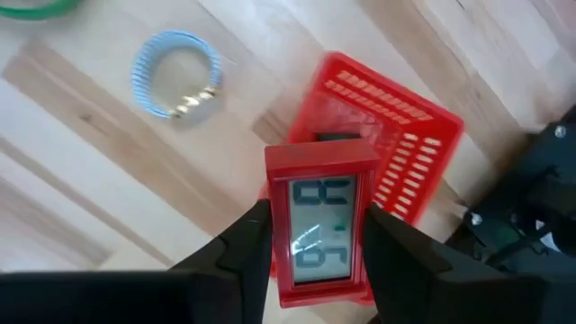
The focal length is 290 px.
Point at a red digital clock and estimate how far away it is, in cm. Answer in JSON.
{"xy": [320, 172], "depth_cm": 8.7}
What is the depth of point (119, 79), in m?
0.217
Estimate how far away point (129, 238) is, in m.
0.239
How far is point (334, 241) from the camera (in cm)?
9.9
